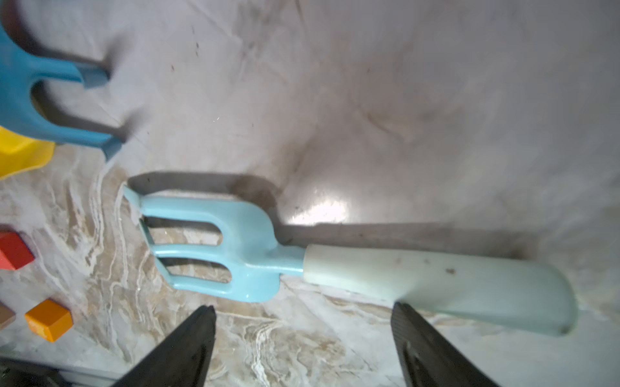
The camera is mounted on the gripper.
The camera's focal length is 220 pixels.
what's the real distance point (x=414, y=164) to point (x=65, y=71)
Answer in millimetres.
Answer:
169
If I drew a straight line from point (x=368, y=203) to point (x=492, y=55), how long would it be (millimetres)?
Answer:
64
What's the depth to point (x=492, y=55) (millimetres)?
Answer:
71
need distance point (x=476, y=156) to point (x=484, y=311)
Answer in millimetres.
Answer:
57
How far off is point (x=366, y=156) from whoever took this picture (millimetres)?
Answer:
94
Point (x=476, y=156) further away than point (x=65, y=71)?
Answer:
No.
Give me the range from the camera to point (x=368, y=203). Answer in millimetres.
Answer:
102
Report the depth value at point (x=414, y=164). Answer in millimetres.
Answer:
90
